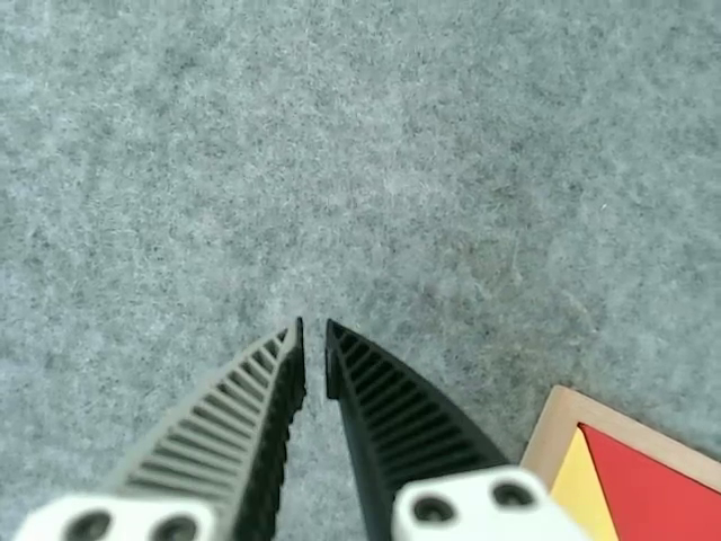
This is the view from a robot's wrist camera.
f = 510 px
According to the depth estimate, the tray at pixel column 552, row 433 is 18.2cm from the camera.
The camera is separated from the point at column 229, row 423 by 9.5cm.
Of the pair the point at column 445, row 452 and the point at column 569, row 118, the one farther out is the point at column 569, row 118.
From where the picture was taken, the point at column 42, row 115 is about 17.3cm away.
